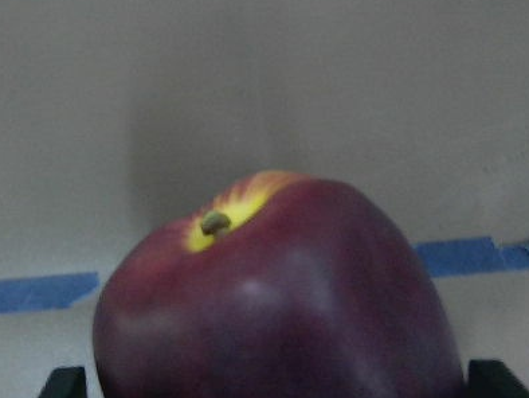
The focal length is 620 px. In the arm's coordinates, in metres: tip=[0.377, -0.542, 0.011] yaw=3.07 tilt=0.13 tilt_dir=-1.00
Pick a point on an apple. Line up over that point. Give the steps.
Apple: at (278, 327)
Spot straight below the gripper: (273, 378)
Gap right in the image ≈ 0.002 m
Gap up in the image ≈ 0.023 m
Image right, in the arm's axes = (cos(yaw), sin(yaw)) = (cos(3.07), sin(3.07)) = (-0.997, 0.072)
Image up, in the arm's axes = (-sin(yaw), cos(yaw)) = (-0.072, -0.997)
Move = gap right · image right + gap up · image up = 0.002 · (-0.997, 0.072) + 0.023 · (-0.072, -0.997) = (-0.004, -0.023) m
Goal = tip + move = (0.377, -0.542) + (-0.004, -0.023) = (0.373, -0.565) m
Distance to move = √((-0.004)² + (-0.023)²) = 0.023 m
Lined up before the move (within 0.02 m)? 0.023 ≥ 0.02, so no
